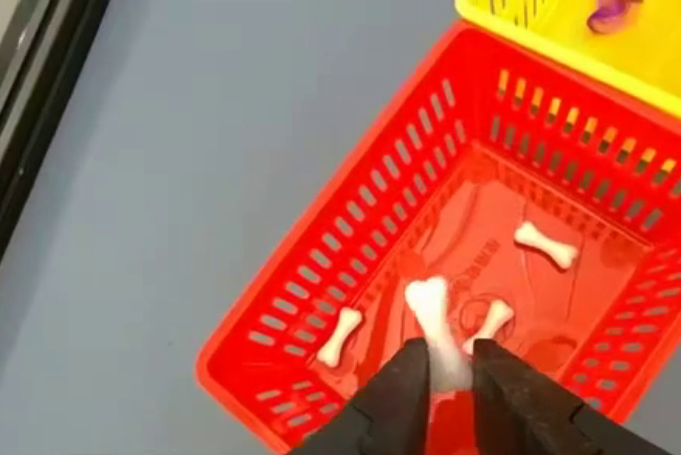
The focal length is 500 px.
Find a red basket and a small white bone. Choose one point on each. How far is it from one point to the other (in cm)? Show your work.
Red basket: pixel (506, 142), depth ≈ 20.8 cm
Small white bone: pixel (531, 238), depth ≈ 20.0 cm
Difference in the image plane ≈ 4.1 cm
Depth difference = 20.8 - 20.0 = 0.8 cm
Straight-line distance = sqrt(difference in the image plane^2 + depth difference^2) = sqrt(4.1^2 + 0.8^2) = 4.2 cm
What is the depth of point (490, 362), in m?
0.09
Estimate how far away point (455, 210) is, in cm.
21.3
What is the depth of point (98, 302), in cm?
24.1
